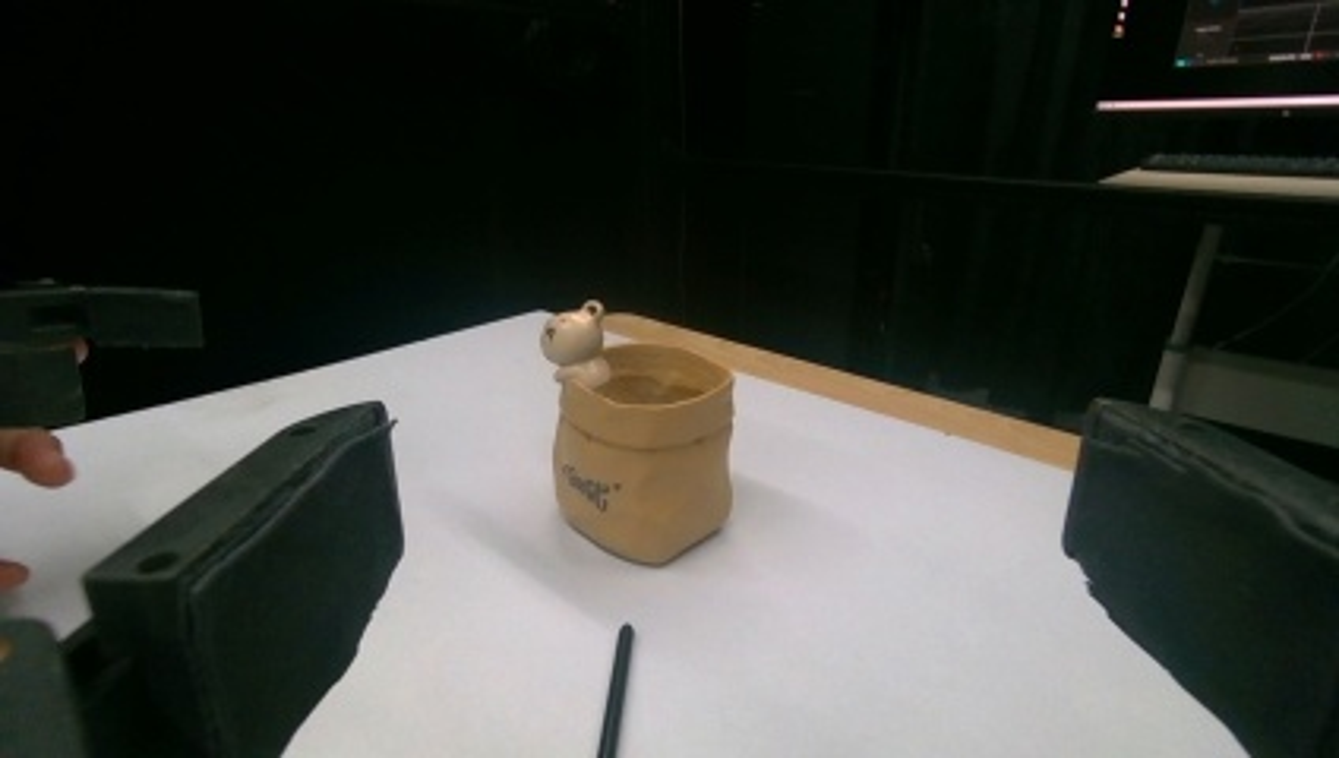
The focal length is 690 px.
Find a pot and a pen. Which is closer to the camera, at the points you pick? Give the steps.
Pot: pixel (642, 462), depth ≈ 27.8 cm
Pen: pixel (614, 693), depth ≈ 22.9 cm
Depths: 22.9 < 27.8
Closer: pen
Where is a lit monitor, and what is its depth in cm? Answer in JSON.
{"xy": [1258, 39], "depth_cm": 126.8}
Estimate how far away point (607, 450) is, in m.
0.282
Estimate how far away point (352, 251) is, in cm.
96.5
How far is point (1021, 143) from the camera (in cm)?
176.7
